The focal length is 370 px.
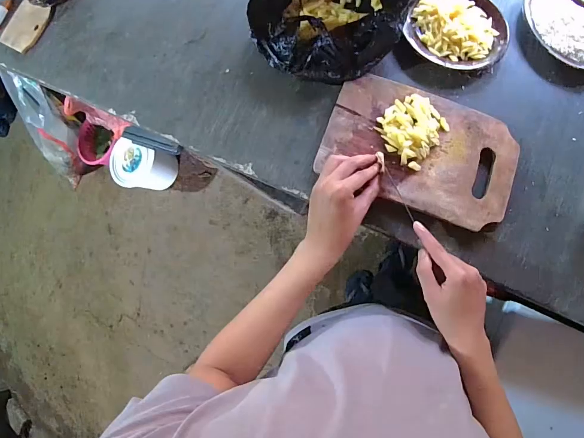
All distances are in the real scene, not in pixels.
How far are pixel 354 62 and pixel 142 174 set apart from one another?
46.34 inches

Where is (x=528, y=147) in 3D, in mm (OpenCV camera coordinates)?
(370, -112, 484)

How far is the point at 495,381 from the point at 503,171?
0.987 feet

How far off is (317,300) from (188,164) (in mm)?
814

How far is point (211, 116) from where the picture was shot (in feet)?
1.945

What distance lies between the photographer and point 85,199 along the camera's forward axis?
172.8 centimetres

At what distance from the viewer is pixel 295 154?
566 mm

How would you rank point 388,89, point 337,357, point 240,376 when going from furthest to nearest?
1. point 388,89
2. point 240,376
3. point 337,357

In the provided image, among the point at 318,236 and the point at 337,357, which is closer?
the point at 337,357

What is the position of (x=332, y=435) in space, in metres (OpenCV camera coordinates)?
(0.029, 0.168, 0.248)

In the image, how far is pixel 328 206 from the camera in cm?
46.8

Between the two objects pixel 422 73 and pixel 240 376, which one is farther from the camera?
pixel 422 73

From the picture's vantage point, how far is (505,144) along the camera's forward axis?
0.477 metres

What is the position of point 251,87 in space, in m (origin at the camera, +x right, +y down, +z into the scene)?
(-0.070, -0.217, 0.580)

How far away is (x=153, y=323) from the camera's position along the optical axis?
1.624m

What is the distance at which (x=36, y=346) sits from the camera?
69.17 inches

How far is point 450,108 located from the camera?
0.506 meters

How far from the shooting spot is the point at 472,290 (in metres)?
0.403

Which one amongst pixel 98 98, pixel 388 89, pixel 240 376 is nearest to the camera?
pixel 240 376

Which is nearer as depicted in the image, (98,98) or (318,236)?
(318,236)

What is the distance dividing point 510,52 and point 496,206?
27.7cm

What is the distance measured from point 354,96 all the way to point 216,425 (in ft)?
1.570

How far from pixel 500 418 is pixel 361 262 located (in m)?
1.025
